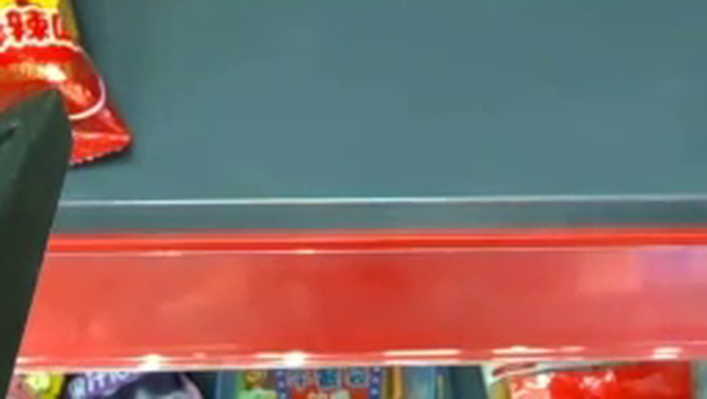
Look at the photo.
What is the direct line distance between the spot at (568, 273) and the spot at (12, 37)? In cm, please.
They're about 14.7 cm apart.

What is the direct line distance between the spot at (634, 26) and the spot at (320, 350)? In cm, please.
They're about 14.0 cm apart.

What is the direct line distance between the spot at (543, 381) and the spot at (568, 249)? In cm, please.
They're about 37.1 cm apart.

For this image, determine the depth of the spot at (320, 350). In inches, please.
It's roughly 9.1 in from the lens.

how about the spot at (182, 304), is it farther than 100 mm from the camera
yes

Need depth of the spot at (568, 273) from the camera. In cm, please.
It's roughly 22.2 cm from the lens.

